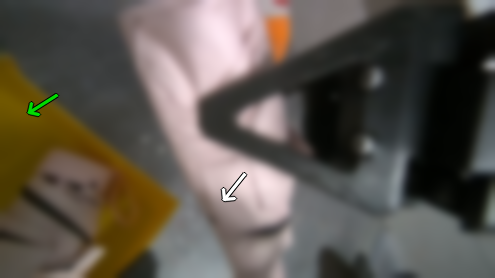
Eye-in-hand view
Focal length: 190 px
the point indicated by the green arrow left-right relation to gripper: Left.
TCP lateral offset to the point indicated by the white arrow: 0.6 cm left.
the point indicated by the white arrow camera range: 8.8 cm.
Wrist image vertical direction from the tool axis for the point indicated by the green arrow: Up.
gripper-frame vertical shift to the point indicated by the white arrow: 3.2 cm up.
